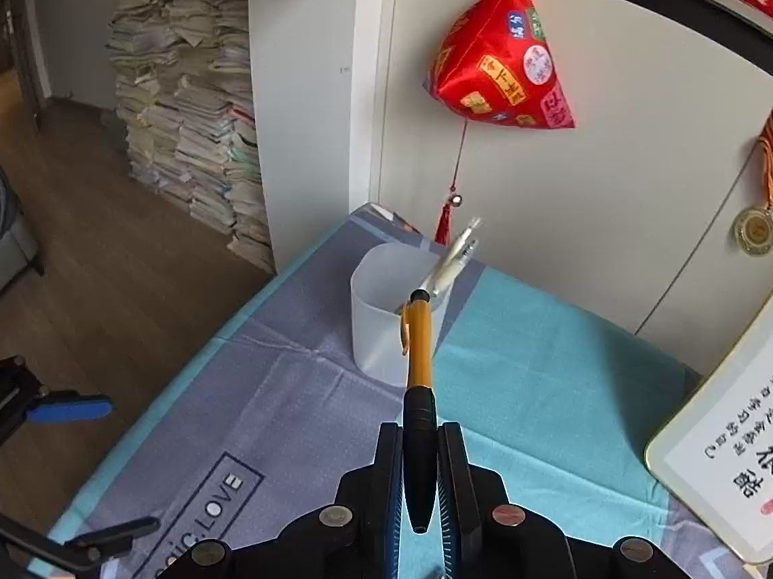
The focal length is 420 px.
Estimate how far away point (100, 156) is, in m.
1.457
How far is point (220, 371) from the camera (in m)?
0.331
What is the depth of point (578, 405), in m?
0.354
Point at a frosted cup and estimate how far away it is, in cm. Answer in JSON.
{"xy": [389, 272], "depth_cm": 32.0}
